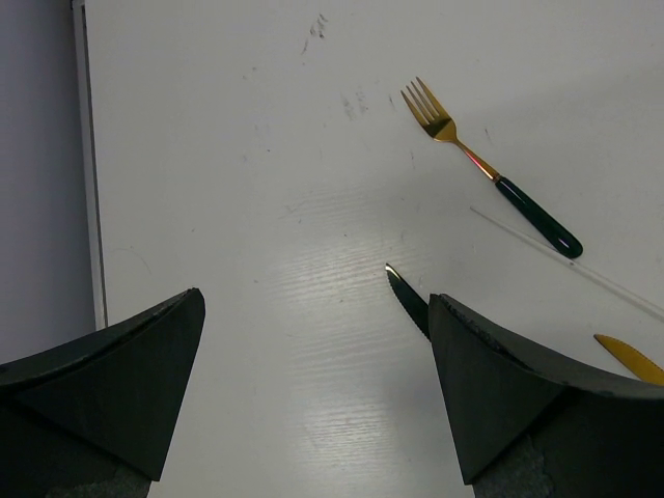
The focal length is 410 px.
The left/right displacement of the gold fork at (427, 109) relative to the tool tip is 8.6 cm to the right.
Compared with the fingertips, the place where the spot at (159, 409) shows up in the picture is lower.
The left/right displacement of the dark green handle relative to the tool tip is 17.6 cm to the right.
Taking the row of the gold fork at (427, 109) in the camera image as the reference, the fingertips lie below it.
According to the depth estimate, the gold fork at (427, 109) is 34.7 cm from the camera.
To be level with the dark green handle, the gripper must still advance 12.9 cm.
